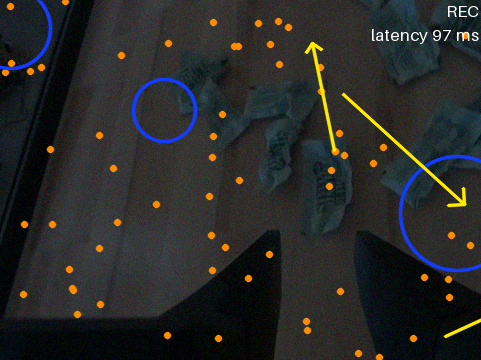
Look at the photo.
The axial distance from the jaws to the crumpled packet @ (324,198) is 9.2 centimetres.
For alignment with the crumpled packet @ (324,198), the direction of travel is right.
